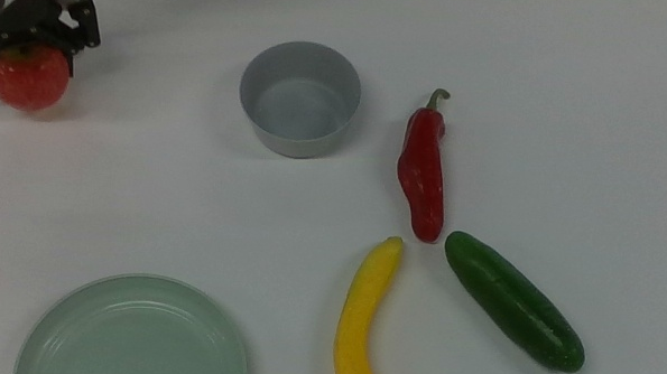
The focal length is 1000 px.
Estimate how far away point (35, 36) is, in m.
0.899
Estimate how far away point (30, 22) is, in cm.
85.6
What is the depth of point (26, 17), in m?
0.848
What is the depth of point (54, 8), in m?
0.889
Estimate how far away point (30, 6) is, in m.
0.839
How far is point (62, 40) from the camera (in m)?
0.922
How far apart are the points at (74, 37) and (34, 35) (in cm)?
5.4
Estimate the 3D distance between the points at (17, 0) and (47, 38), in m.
0.089
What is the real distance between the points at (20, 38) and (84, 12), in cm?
6.4
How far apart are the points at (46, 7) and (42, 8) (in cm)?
0.7
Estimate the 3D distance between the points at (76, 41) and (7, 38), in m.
0.076
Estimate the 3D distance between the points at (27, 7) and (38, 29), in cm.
5.5
